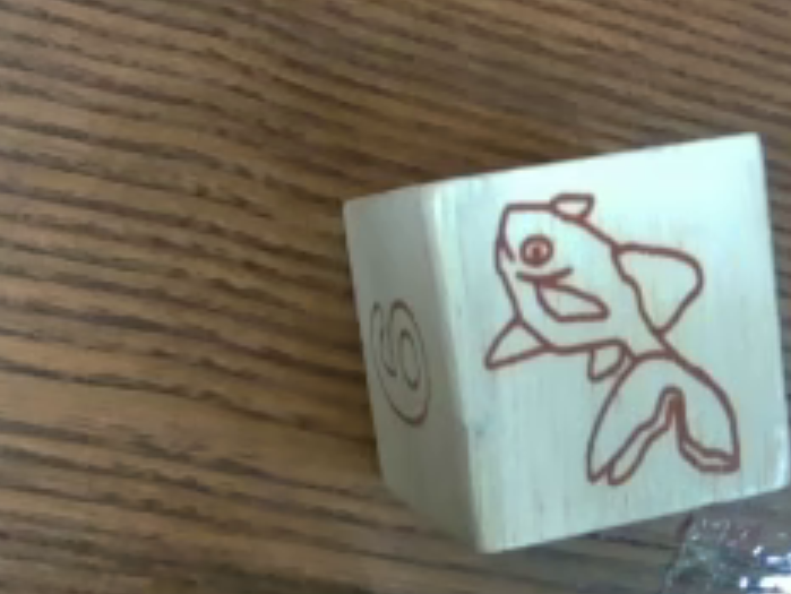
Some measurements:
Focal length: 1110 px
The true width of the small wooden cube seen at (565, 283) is 3.7 cm.
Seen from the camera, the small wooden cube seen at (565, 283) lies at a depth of 8.9 cm.
